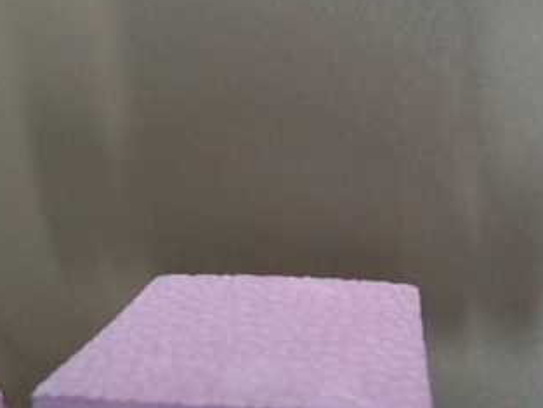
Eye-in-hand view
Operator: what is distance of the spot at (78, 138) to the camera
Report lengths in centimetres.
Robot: About 18.7 centimetres.
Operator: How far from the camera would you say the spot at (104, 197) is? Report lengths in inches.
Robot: About 7.4 inches.
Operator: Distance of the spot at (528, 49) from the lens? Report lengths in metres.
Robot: About 0.145 metres.
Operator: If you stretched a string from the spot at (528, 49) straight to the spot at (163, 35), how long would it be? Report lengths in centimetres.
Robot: About 8.9 centimetres.
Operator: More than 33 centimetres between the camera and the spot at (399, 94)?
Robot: No.
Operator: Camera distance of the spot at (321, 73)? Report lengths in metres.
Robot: About 0.161 metres.
